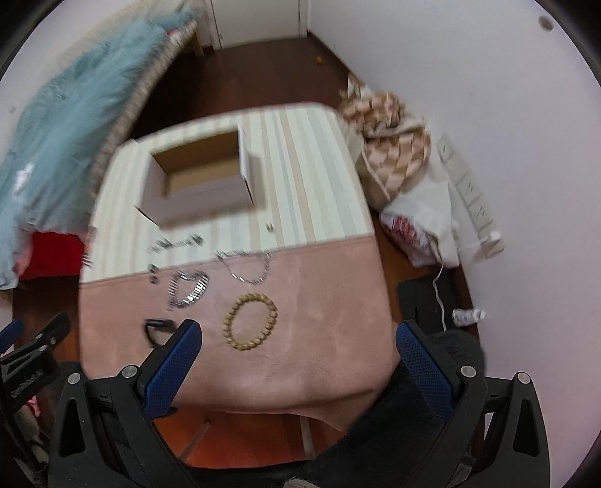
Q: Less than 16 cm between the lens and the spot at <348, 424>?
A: no
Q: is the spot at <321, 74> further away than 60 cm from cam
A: yes
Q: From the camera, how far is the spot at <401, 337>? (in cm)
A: ~10.1 cm
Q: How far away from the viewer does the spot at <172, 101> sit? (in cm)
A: ~116.1 cm
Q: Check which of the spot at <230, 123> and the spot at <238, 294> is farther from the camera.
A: the spot at <230, 123>
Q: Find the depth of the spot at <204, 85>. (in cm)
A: ~121.0 cm
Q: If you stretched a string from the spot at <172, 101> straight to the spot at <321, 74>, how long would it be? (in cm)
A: ~103.9 cm
